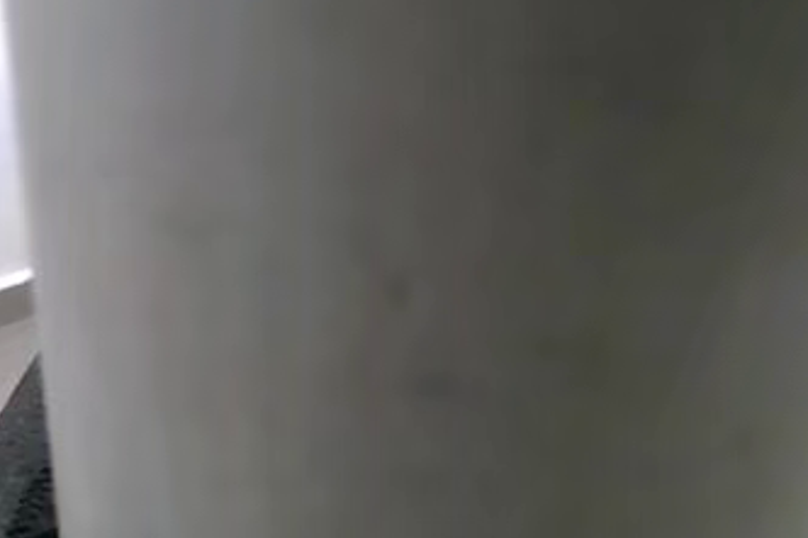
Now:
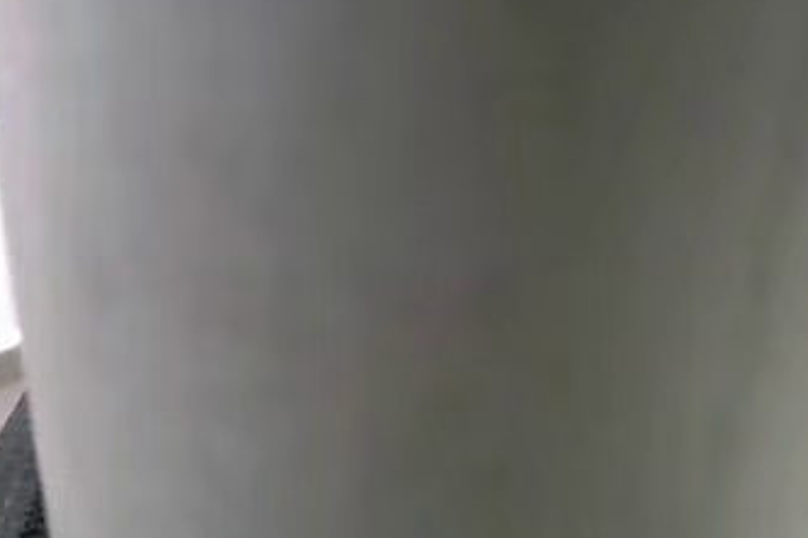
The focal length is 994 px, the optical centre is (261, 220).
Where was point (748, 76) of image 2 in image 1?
out of view
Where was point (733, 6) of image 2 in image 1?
out of view
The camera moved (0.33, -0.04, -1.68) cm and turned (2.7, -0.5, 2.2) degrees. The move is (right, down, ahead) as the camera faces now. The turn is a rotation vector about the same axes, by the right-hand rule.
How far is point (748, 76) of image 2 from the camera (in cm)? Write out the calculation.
Same point in image 1: out of view, so can't triangulate
Estimated depth ≈ 4.4 cm
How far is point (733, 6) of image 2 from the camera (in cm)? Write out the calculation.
Same point in image 1: out of view, so can't triangulate
Estimated depth ≈ 4.3 cm
